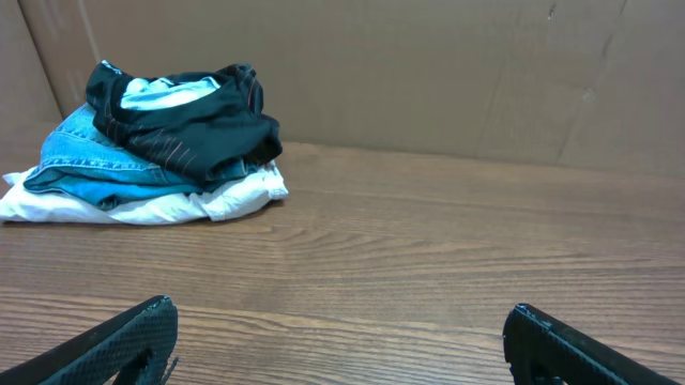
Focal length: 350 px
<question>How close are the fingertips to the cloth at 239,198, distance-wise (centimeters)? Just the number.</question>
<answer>32.0</answer>
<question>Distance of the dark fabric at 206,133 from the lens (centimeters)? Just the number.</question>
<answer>38.1</answer>
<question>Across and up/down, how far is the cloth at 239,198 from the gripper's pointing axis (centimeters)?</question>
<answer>11.8 to the left / 10.5 down</answer>
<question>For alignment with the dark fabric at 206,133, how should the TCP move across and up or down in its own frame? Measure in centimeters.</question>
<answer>15.2 to the left / 3.6 down</answer>
